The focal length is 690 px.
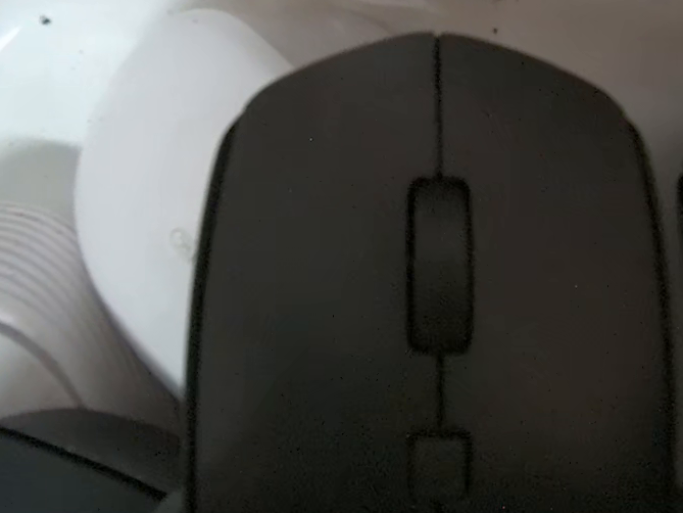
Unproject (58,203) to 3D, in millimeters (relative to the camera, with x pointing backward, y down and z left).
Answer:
(-146, -11, 55)

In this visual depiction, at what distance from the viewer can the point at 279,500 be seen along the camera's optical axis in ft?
0.256

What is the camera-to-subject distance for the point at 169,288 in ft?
0.407

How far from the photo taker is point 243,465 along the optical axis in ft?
0.258

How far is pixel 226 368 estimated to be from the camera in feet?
0.262

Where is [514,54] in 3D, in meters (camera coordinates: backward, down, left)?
(-0.082, -0.024, -0.022)

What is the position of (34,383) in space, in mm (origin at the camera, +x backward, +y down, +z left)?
(-132, 19, 52)

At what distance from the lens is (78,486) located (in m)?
0.114

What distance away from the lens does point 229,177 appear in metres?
0.083

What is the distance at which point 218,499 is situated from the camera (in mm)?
79

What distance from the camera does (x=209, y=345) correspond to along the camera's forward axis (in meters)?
0.081

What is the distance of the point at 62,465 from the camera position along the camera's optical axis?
0.376 feet
